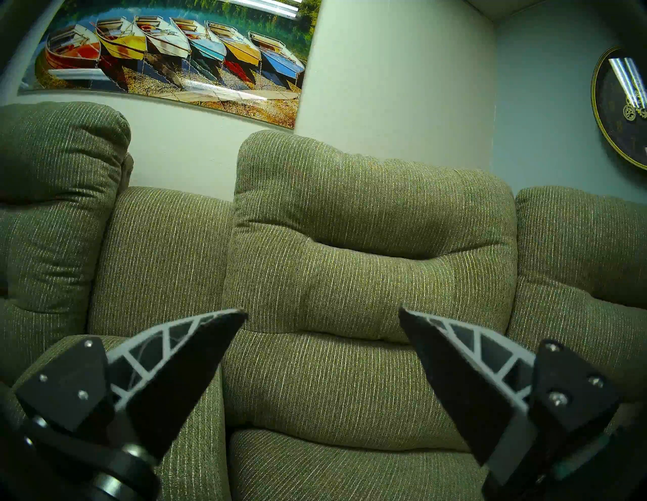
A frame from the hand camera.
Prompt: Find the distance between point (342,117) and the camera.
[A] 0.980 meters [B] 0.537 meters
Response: [A] 0.980 meters

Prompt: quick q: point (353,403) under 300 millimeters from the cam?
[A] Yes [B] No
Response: [B] No

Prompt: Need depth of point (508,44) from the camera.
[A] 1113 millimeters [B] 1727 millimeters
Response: [A] 1113 millimeters

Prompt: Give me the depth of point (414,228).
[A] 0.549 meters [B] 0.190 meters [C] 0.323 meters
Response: [A] 0.549 meters

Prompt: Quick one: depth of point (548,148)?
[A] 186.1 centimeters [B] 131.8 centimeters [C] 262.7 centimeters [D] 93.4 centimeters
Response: [D] 93.4 centimeters

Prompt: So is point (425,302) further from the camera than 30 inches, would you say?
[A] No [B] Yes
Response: [A] No

